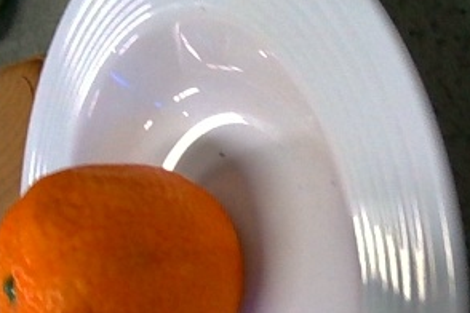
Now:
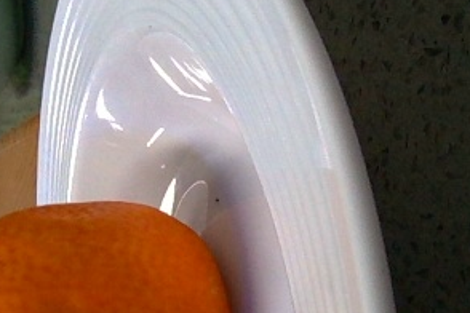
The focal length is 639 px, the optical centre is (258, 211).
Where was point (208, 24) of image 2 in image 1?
[254, 4]
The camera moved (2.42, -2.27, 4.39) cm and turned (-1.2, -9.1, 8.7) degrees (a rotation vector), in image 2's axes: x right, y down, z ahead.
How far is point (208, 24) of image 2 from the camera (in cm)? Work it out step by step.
Same point in image 1: (254, 4)
Lens distortion: small
With the camera's turn undone = (254, 4) rotated by (1.2, 9.1, -8.7) degrees = (323, -17)
Disparity in x = 323 − 208 = 115 px
Pixels from centre = 323 − 258 = 65 px
Depth = (focal length × move right − pixels from centre × move ahead) / disparity = (639 × 2.42 − 65 × 4.39) / 115 = (1546.38 − 285.35) / 115 = 1261.03 / 115 = 11.0 cm
